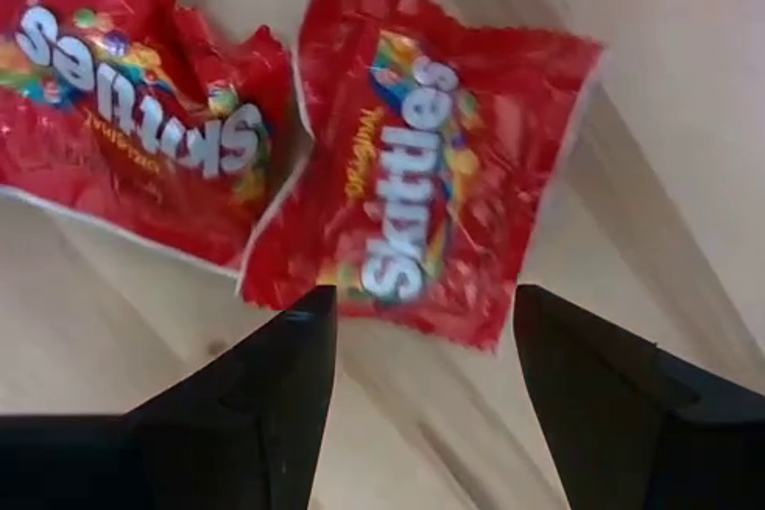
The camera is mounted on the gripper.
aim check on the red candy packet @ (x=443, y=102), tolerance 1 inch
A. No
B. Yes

A. No

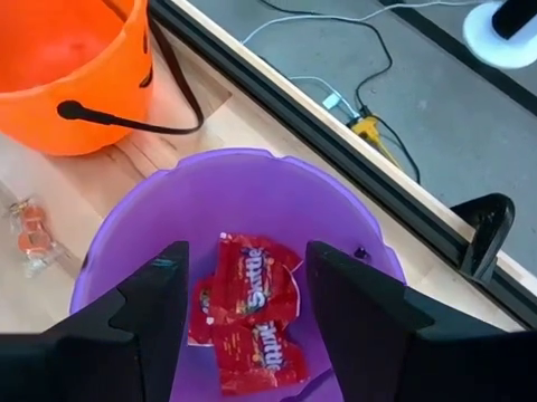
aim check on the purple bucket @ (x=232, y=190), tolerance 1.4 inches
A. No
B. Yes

B. Yes

